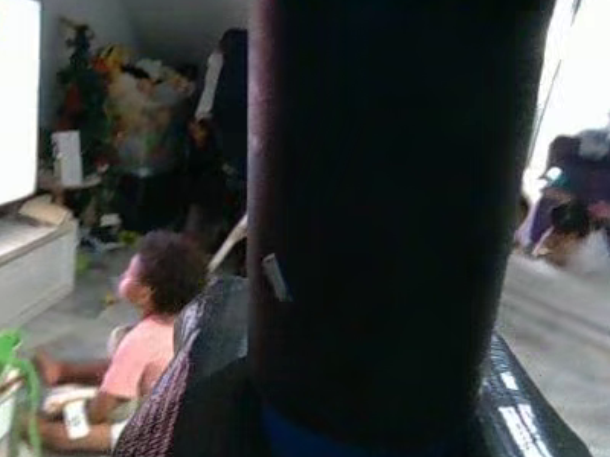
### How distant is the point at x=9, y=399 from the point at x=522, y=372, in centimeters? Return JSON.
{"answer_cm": 106.0}

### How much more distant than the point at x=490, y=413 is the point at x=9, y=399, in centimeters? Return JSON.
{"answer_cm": 90.2}

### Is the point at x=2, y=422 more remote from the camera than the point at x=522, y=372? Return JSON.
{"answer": true}

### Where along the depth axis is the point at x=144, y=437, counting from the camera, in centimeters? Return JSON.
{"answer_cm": 5.9}

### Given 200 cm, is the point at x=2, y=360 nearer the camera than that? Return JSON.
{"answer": true}

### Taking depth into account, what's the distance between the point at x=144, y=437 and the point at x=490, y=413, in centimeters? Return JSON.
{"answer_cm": 3.5}

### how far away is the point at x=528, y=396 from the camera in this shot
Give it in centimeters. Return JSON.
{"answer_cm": 6.6}

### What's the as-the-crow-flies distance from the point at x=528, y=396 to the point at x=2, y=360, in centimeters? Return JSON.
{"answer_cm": 101.5}

